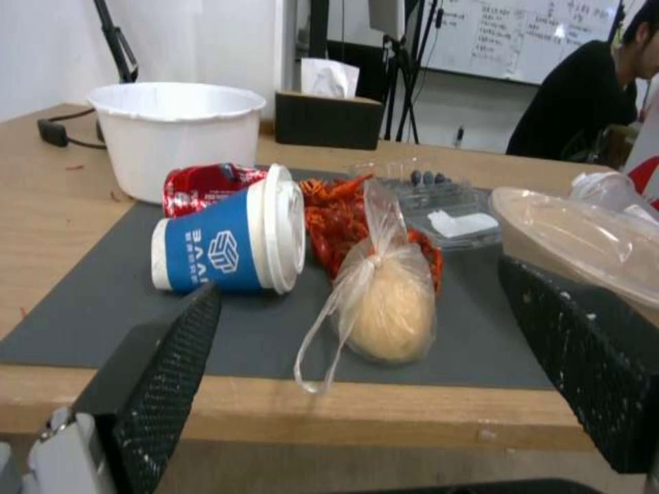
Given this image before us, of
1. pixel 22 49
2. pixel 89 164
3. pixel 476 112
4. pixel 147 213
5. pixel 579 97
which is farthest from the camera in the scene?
pixel 476 112

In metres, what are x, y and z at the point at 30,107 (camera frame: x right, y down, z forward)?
(-0.659, -0.237, 0.743)

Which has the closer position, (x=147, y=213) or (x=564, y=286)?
(x=564, y=286)

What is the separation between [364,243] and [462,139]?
2892mm

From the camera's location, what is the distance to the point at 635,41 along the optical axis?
148.2 centimetres

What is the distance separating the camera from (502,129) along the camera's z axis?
2.85 meters

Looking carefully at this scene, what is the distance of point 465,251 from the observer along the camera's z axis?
0.43 m

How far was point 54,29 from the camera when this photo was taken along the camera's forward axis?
69.9 cm

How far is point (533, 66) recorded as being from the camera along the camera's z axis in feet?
8.14

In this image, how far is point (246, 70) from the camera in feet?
2.41

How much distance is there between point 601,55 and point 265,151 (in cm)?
177.0

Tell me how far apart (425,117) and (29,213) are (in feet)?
9.10

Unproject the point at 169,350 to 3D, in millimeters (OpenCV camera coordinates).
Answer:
(-41, 20, 87)

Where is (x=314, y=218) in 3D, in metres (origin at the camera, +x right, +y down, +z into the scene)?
(-0.014, -0.025, 0.355)

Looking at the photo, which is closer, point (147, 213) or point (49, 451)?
point (49, 451)

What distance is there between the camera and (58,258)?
32.9 centimetres

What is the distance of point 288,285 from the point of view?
300 millimetres

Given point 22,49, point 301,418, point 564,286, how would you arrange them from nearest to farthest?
point 564,286 < point 301,418 < point 22,49

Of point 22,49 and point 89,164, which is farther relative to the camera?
point 22,49

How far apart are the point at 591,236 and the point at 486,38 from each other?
8.069 feet

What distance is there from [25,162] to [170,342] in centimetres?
57.8

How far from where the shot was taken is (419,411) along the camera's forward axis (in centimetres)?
23.7

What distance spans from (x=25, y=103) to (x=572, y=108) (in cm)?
208.9
